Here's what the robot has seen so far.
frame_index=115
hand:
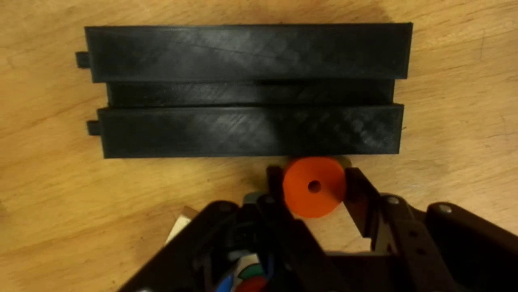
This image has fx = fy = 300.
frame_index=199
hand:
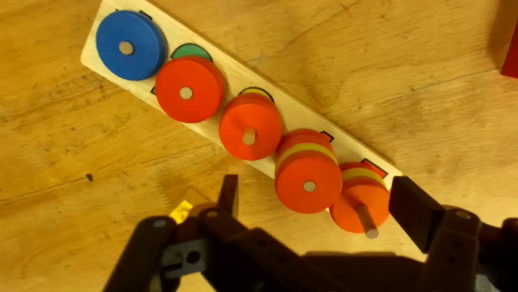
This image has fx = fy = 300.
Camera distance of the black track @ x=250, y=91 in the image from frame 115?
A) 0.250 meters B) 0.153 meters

B

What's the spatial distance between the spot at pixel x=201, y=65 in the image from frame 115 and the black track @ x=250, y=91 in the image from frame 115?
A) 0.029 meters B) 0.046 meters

A

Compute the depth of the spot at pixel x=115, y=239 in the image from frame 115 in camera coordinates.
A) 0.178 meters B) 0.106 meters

A

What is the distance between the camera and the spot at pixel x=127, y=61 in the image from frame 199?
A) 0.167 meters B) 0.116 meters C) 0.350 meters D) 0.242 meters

A

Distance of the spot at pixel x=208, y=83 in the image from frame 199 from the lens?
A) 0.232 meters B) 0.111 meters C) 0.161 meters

C

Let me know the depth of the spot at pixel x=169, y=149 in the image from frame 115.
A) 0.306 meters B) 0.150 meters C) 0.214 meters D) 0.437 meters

B

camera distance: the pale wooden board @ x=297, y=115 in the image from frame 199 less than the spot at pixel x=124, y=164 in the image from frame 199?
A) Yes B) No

A

